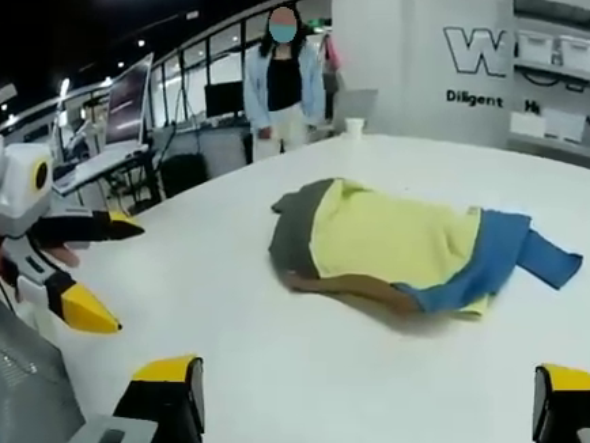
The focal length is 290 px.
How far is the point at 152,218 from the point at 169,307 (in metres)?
0.317

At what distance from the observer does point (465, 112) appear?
2.139 m

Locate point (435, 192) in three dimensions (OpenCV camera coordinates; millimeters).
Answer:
(256, -56, 483)

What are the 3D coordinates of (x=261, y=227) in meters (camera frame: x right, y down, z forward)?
(-0.051, 0.009, 0.439)

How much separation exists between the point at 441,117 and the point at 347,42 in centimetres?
117.5

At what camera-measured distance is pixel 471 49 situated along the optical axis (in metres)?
1.879

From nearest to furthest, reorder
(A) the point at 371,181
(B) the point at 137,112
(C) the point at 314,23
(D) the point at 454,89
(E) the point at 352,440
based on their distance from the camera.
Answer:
(E) the point at 352,440 < (A) the point at 371,181 < (B) the point at 137,112 < (D) the point at 454,89 < (C) the point at 314,23

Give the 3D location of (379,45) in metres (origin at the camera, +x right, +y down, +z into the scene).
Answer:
(0.686, -1.647, 2.224)

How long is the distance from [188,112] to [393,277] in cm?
605.5

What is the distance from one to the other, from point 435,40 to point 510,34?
3.034 feet

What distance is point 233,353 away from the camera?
224mm

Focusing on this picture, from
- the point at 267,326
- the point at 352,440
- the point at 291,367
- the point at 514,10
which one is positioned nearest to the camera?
the point at 352,440

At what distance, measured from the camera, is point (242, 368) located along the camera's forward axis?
0.684ft

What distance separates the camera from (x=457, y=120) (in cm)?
221.5

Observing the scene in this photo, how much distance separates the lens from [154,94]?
218.07 inches

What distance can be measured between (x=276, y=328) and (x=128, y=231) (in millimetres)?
201

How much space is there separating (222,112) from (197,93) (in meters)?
2.878

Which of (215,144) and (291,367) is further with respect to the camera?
(215,144)

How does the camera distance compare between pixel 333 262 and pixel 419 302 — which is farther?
pixel 333 262

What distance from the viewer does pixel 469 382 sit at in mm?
155

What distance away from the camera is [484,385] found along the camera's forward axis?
0.148 m

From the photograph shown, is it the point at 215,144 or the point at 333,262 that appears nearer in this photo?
the point at 333,262

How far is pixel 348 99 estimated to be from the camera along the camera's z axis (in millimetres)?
2565
